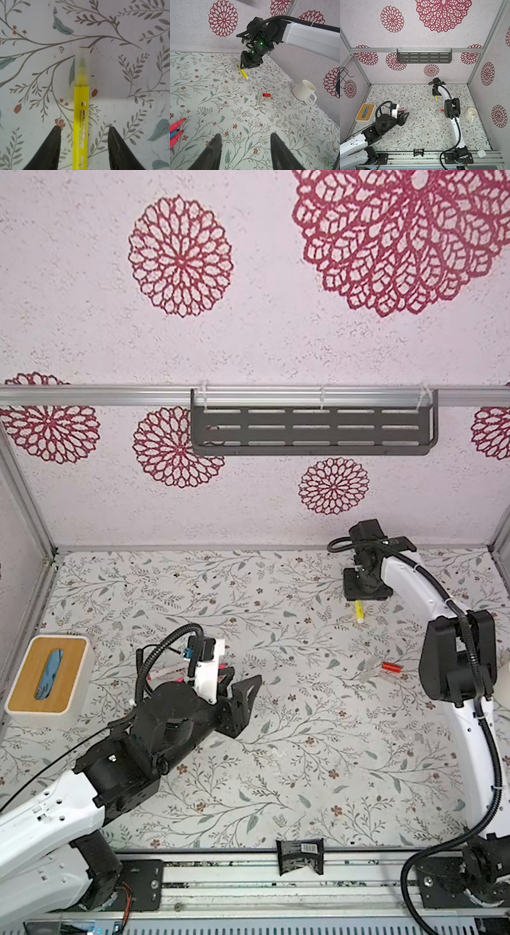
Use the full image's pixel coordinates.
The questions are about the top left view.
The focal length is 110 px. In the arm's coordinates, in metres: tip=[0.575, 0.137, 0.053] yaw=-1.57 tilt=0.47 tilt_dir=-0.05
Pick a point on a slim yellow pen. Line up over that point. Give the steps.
Slim yellow pen: at (81, 107)
Going straight down, the gripper lands at: (82, 124)
Error right in the image: about -0.001 m
Error up in the image: about 0.016 m
Image right, in the arm's axes = (cos(yaw), sin(yaw)) = (cos(-1.57), sin(-1.57)) = (0.001, -1.000)
Image up, in the arm's axes = (-sin(yaw), cos(yaw)) = (1.000, 0.001)
Move = error right * image right + error up * image up = -0.001 * (0.001, -1.000) + 0.016 * (1.000, 0.001) = (0.016, 0.001) m
New position = tip + move = (0.575, 0.137) + (0.016, 0.001) = (0.591, 0.138) m
Length of the move = sqrt(0.016^2 + 0.001^2) = 0.016 m
Already lined up (within 0.02 m)? 0.016 < 0.02, so yes
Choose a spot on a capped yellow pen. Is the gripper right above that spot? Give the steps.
Capped yellow pen: at (80, 119)
Going straight down, the gripper lands at: (82, 124)
Error right in the image: about -0.002 m
Error up in the image: about 0.005 m
Image right, in the arm's axes = (cos(yaw), sin(yaw)) = (cos(-1.57), sin(-1.57)) = (0.001, -1.000)
Image up, in the arm's axes = (-sin(yaw), cos(yaw)) = (1.000, 0.001)
Move = error right * image right + error up * image up = -0.002 * (0.001, -1.000) + 0.005 * (1.000, 0.001) = (0.005, 0.002) m
New position = tip + move = (0.575, 0.137) + (0.005, 0.002) = (0.580, 0.139) m
Length of the move = sqrt(0.005^2 + 0.002^2) = 0.005 m
Lined up (within 0.02 m)? 0.005 < 0.02, so yes
